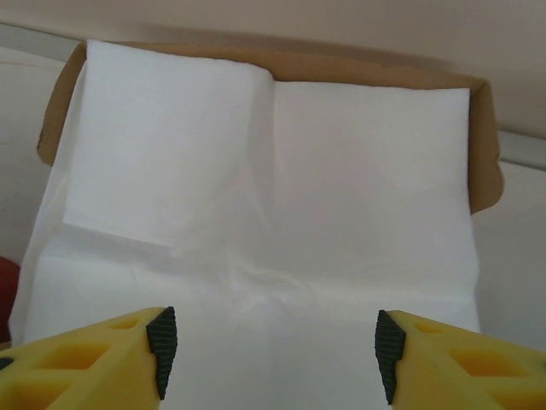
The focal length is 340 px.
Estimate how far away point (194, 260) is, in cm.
15.1
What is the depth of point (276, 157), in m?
0.167
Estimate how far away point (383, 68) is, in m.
0.175
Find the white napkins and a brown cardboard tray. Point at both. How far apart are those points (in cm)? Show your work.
White napkins: at (264, 213), depth: about 15.9 cm
Brown cardboard tray: at (483, 146), depth: about 16.6 cm
Offset in the image plane: about 11.4 cm
Depth offset = 16.6 - 15.9 = 0.7 cm
Total distance = sqrt(offset in the image plane^2 + depth offset^2) = sqrt(11.4^2 + 0.7^2) = 11.4 cm
